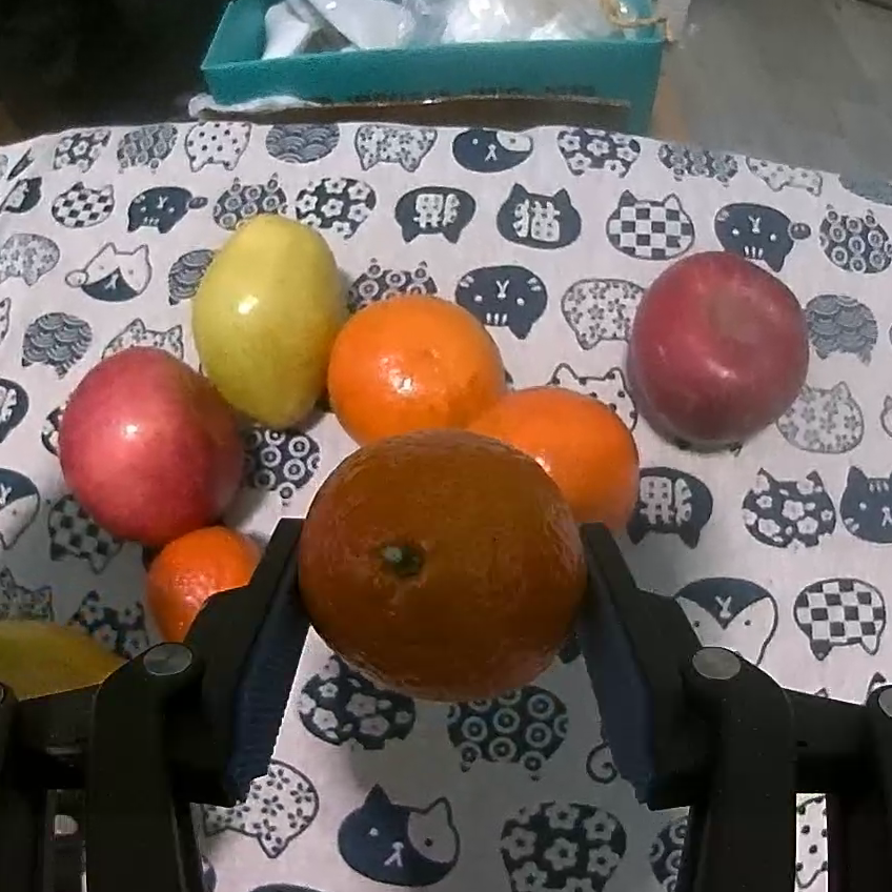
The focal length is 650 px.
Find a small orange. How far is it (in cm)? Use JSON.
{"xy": [413, 363], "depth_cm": 22.2}
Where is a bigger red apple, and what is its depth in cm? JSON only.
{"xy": [150, 443], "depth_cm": 19.5}
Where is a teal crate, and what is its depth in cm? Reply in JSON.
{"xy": [601, 68], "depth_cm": 42.7}
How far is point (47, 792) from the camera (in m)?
0.061
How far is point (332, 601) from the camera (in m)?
0.089
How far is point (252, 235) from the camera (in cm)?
24.1
